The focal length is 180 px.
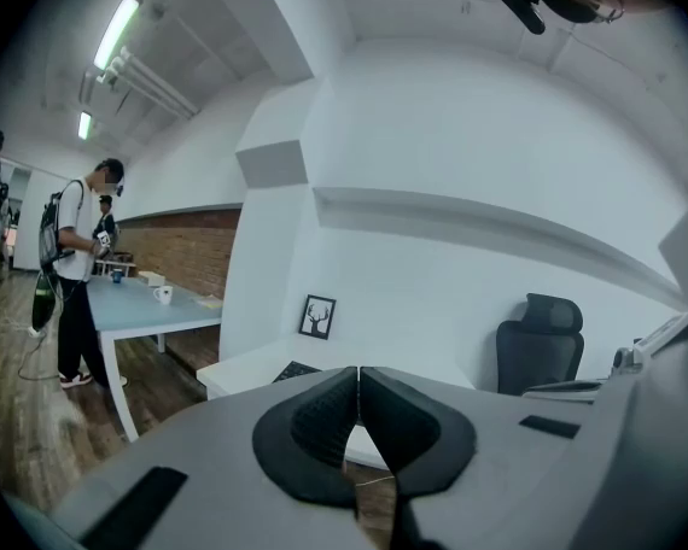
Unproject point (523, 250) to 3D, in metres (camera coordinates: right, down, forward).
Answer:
(0.877, -0.126, 0.660)

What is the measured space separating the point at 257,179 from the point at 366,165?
0.566m

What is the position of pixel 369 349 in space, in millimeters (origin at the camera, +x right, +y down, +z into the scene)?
(121, 353, 820)

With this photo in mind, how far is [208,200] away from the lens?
111.5cm

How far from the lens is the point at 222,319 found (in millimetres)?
881

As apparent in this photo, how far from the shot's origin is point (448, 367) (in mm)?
680

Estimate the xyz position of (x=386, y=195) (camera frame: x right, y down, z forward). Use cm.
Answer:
(19.2, -36.3, 77.9)

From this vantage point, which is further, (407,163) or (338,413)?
(407,163)

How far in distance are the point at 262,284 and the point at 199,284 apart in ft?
2.801

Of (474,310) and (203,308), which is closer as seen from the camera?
(474,310)

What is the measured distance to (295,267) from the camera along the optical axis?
2.670 feet

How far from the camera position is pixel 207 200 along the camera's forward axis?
1.119 metres

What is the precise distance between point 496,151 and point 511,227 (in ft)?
1.238

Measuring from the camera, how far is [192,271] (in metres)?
1.271

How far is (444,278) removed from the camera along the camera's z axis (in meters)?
0.770

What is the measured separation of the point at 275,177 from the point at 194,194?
0.947 m

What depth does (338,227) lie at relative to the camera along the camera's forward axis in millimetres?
940

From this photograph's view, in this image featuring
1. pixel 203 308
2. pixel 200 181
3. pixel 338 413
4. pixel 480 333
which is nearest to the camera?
pixel 338 413

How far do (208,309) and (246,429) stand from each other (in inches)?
46.17

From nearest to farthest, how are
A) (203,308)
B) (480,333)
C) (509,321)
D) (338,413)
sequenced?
(338,413), (509,321), (480,333), (203,308)

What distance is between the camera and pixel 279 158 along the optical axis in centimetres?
74.2

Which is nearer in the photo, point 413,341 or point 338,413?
point 338,413

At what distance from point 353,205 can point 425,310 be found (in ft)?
2.111
